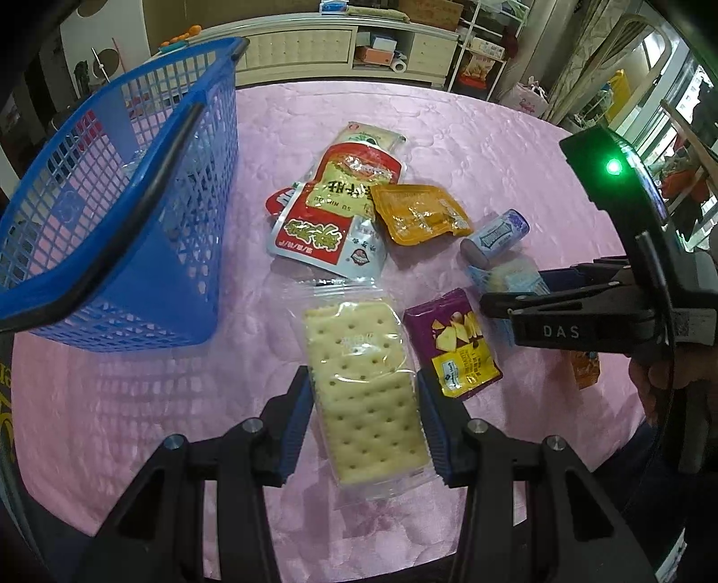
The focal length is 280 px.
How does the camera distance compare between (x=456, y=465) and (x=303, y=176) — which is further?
(x=303, y=176)

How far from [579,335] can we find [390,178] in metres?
0.19

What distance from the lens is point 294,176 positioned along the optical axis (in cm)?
23.0

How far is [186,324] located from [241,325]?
4.3 cm

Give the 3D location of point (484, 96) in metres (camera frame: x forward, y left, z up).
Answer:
(1.261, -0.768, 1.309)

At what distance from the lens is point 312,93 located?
31.0cm

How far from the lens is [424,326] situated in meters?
0.18

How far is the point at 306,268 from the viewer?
193mm

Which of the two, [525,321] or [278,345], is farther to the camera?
[278,345]

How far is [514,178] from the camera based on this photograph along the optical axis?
28.4 cm

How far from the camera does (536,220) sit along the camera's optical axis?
0.844 ft

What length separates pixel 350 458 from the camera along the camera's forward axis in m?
0.10

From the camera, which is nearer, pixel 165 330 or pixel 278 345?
pixel 165 330

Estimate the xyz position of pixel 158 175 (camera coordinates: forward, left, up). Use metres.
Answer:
(0.059, 0.062, 0.038)

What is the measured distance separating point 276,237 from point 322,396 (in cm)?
12.2

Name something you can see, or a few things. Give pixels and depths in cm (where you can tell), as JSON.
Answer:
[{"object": "clear cracker packet", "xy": [364, 386]}, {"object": "round pink tabletop", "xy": [471, 135], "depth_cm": 31.2}, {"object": "blue basket", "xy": [135, 215], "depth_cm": 5.3}]

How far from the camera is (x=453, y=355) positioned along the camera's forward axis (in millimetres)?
174

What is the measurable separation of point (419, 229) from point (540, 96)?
185.5 centimetres
